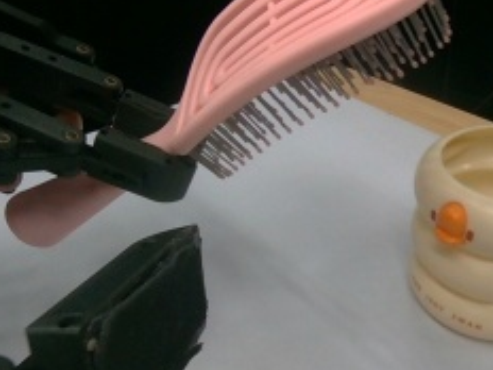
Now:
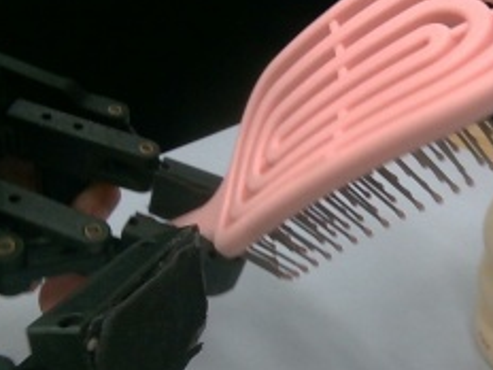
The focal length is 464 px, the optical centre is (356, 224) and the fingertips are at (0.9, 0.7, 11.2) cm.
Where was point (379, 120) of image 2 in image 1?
[296, 43]
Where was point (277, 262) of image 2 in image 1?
[219, 164]
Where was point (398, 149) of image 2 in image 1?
[308, 60]
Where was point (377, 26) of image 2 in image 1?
out of view
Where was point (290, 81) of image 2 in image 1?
[233, 28]
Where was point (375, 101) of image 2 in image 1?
[294, 34]
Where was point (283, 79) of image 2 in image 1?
[228, 27]
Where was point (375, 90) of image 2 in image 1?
[295, 29]
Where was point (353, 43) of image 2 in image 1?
[281, 0]
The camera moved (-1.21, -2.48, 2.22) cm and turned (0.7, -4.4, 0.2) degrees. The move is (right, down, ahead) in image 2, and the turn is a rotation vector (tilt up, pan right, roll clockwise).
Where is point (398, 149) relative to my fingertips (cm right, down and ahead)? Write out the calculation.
In image 1: (308, 60)
Lens distortion: small
Corrected for the turn = (308, 60) rotated by (-0.7, 4.4, -0.2) degrees = (343, 67)
Parallax in y = 67 − 149 = -82 px
Pixels from centre = 67 − 224 = -157 px
Depth = (focal length × move down − pixels from centre × move ahead) / parallax = (464 × (-2.48) − (-157) × 2.22) / (-82) = (-1150.72 − (-348.54)) / (-82) = -802.18 / (-82) = 9.8 cm
Right of the camera = (x − centre x) × depth / focal length = (398 − 356) × 9.8 / 464 = 0.9 cm
Down from the camera = (y − centre y) × depth / focal length = (149 − 224) × 9.8 / 464 = -1.6 cm
Offset = (right, down, depth) − fingertips = (0.9, -1.6, 9.8) − (0.9, 0.7, 11.2) = (0.0, -2.3, -1.4) cm
Is that point where the fingertips would close? no
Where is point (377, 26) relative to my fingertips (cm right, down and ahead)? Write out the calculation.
In image 1: out of view, so can't triangulate
Estimated depth ≈ 12.6 cm
Right of the camera = (x − centre x) × depth / focal length = (377 − 356) × 12.6 / 464 = 0.6 cm
Down from the camera = (y − centre y) × depth / focal length = (26 − 224) × 12.6 / 464 = -5.4 cm
Offset = (right, down, depth) − fingertips = (0.6, -5.4, 12.6) − (0.9, 0.7, 11.2) = (-0.3, -6.1, 1.4) cm
Is that point where the fingertips would close? no
